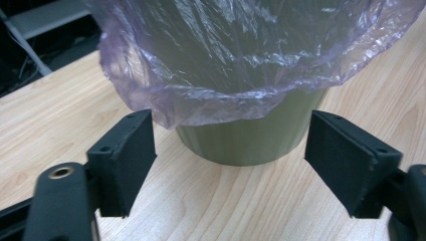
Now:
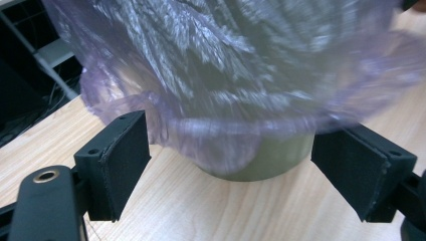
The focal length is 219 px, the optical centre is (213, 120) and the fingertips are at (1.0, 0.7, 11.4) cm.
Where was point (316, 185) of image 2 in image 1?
[305, 173]
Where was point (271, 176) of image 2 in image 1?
[263, 162]
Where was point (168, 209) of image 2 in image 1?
[157, 188]
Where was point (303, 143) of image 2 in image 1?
[297, 133]
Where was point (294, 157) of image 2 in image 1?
[287, 145]
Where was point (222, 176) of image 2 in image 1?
[214, 159]
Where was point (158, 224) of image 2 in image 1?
[146, 202]
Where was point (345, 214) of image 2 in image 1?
[330, 201]
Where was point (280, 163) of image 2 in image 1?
[273, 149]
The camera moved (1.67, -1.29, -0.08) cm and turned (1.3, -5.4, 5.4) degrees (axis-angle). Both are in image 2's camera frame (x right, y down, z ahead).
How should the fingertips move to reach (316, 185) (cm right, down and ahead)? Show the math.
In image 1: (305, 173)
Lens distortion: small
Without the rotation = (305, 173) rotated by (-1.3, 5.4, -5.4) degrees = (336, 171)
Parallax in x = 336 − 316 = 20 px
Pixels from centre = 336 − 213 = 123 px
Depth = (focal length × move right − pixels from centre × move ahead) ÷ parallax = (219 × 1.67 − 123 × (-0.08)) ÷ 20 = (365.73 − (-9.84)) ÷ 20 = 375.57 ÷ 20 = 18.8 cm
Right of the camera ≈ 9.0 cm
Down from the camera ≈ 5.6 cm
Offset = (right, down, depth) − fingertips = (9.0, 5.6, 18.8) − (1.0, 0.7, 11.4) = (8.0, 4.9, 7.4) cm
Between the fingers? no
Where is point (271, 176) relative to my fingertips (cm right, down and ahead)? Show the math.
In image 1: (263, 162)
Lens distortion: small
Without the rotation = (263, 162) rotated by (-1.3, 5.4, -5.4) degrees = (290, 162)
Parallax in x = 290 − 271 = 19 px
Pixels from centre = 290 − 213 = 77 px
Depth = (focal length × move right − pixels from centre × move ahead) ÷ parallax = (219 × 1.67 − 77 × (-0.08)) ÷ 19 = (365.73 − (-6.16)) ÷ 19 = 371.89 ÷ 19 = 19.6 cm
Right of the camera = (x − centre x) × depth ÷ focal length = (271 − 213) × 19.6 ÷ 219 = 5.2 cm
Down from the camera = (y − centre y) × depth ÷ focal length = (176 − 120) × 19.6 ÷ 219 = 5.0 cm
Offset = (right, down, depth) − fingertips = (5.2, 5.0, 19.6) − (1.0, 0.7, 11.4) = (4.2, 4.3, 8.2) cm
Between the fingers? no
